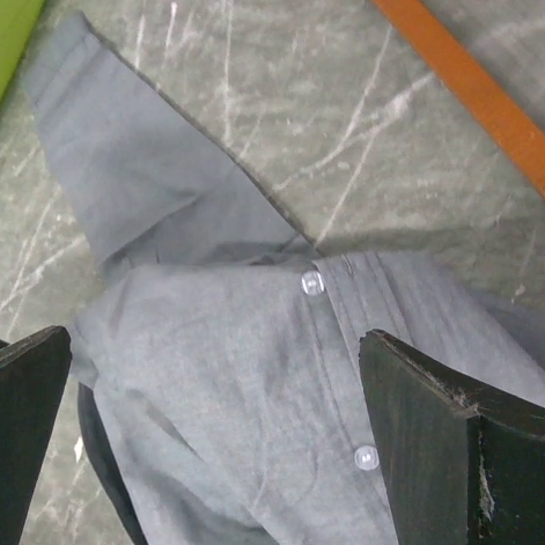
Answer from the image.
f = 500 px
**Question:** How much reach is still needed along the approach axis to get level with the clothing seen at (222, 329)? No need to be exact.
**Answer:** ~7 centimetres

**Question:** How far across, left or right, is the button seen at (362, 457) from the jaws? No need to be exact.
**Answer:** 7 centimetres to the right

